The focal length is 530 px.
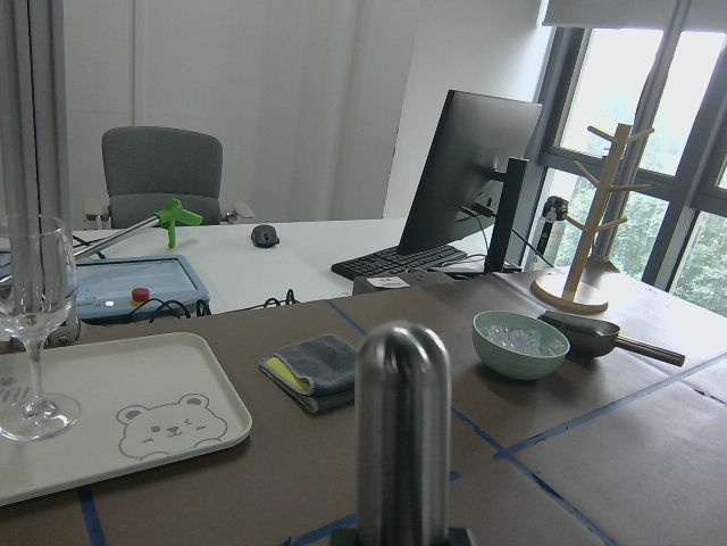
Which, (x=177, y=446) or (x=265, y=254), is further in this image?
(x=265, y=254)

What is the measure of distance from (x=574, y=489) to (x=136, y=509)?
419 mm

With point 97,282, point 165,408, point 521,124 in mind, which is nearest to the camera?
point 165,408

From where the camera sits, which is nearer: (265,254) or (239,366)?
(239,366)

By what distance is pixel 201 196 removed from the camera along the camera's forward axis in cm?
213.1

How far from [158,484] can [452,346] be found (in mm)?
464

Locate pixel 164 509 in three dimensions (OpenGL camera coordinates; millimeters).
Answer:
(-167, -195, -442)

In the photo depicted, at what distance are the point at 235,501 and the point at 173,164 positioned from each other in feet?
5.976

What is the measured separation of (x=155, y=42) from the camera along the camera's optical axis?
90.39 inches

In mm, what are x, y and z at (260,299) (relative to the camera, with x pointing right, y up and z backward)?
(-211, -48, -1079)

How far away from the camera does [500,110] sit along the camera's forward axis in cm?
110.4

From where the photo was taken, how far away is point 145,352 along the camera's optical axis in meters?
0.650

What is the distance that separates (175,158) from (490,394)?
1.741m

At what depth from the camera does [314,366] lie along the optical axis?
65.3 centimetres

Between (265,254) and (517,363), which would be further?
(265,254)

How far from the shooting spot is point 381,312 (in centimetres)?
86.9

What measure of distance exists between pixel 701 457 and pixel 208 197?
191.3 cm

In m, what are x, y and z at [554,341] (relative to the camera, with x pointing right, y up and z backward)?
(0.273, -0.094, -0.757)

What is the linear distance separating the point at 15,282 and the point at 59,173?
173 mm

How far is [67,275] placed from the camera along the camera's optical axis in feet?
1.535

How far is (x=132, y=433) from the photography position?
0.514 metres

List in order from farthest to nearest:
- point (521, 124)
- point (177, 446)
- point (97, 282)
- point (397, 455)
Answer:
point (521, 124) → point (97, 282) → point (177, 446) → point (397, 455)

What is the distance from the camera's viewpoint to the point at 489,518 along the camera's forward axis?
1.602ft
